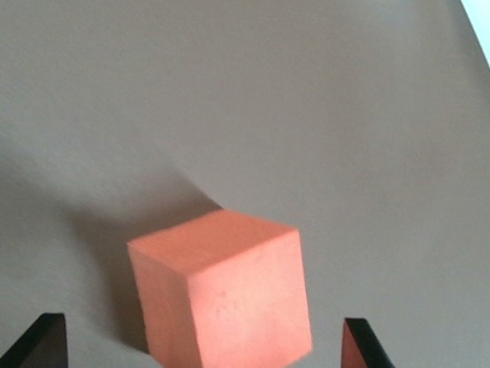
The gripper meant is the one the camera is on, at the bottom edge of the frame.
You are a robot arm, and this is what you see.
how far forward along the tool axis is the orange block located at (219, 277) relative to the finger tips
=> about 1.9 centimeters
